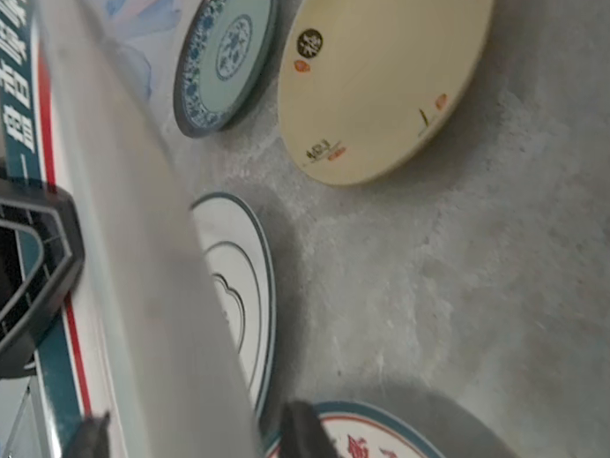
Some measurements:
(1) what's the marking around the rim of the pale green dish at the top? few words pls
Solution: blue floral pattern
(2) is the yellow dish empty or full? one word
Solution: empty
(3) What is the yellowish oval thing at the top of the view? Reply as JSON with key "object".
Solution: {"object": "plate"}
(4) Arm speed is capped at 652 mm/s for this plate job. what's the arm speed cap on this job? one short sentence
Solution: The arm speed cap is 652 mm/s.
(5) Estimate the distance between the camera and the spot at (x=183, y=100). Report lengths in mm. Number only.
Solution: 505
